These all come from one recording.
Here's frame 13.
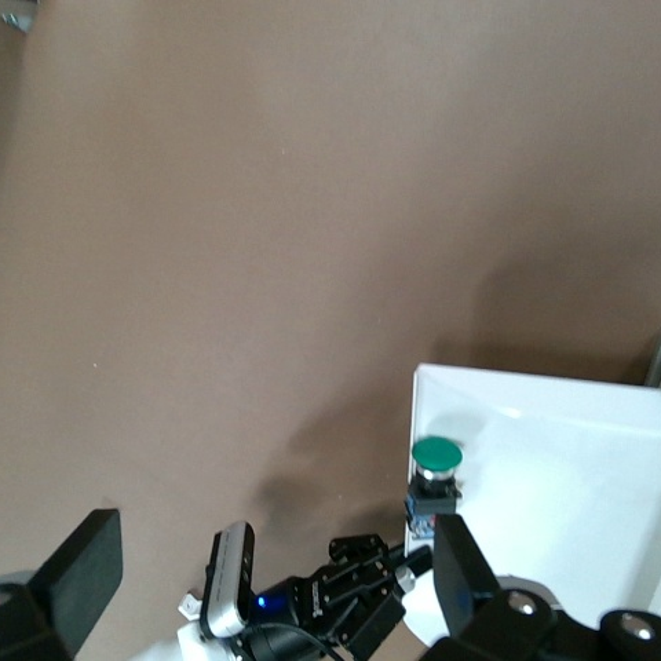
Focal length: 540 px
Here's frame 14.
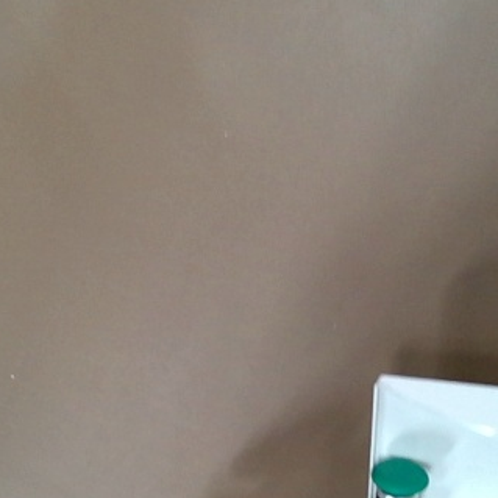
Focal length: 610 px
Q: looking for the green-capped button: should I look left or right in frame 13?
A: right
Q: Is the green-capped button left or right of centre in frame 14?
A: right
